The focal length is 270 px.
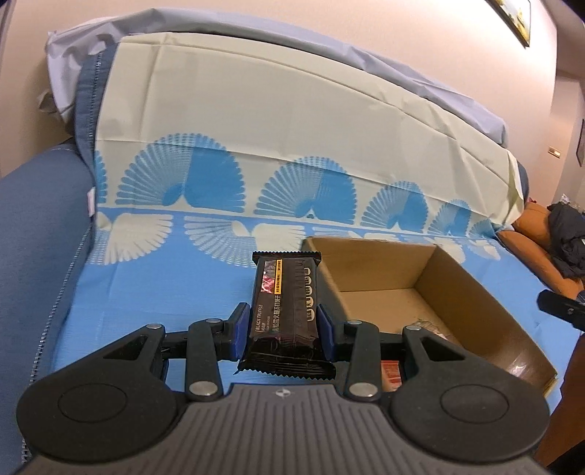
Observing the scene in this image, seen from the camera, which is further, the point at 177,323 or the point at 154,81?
the point at 154,81

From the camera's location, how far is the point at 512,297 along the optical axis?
596 mm

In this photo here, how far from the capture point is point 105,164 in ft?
1.440

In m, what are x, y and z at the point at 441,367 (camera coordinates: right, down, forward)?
(0.045, 0.036, 0.063)

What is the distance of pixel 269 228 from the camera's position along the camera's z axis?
23.92 inches

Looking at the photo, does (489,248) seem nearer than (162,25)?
No

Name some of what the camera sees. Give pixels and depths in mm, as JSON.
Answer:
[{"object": "cardboard box", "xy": [475, 288], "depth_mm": 370}]

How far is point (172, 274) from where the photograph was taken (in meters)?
0.430

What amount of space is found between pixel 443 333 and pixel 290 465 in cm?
46.7

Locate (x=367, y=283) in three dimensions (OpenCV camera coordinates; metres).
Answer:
(0.143, 0.070, 0.455)

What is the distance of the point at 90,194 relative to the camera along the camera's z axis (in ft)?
1.323

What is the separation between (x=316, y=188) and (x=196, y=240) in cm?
30.5

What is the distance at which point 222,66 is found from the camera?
0.468 metres

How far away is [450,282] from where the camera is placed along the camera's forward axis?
0.421 meters

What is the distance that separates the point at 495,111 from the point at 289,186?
1169mm

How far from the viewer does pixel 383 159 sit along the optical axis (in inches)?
26.67

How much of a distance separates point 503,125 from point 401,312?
114.8 cm

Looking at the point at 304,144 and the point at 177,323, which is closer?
the point at 177,323
